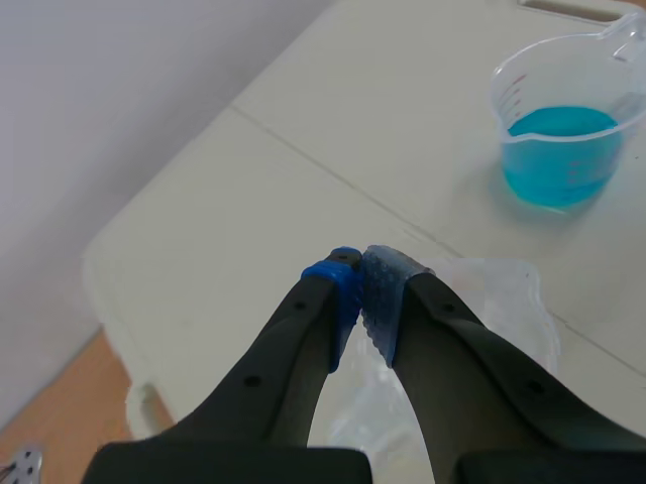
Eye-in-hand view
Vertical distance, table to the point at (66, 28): 130 mm
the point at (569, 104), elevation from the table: 31 mm
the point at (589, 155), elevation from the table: 65 mm
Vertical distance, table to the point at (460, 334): 208 mm
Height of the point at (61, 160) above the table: 28 mm
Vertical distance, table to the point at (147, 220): 0 mm
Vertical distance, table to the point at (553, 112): 26 mm
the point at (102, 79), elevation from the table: 66 mm
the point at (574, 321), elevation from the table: 0 mm
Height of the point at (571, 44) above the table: 78 mm
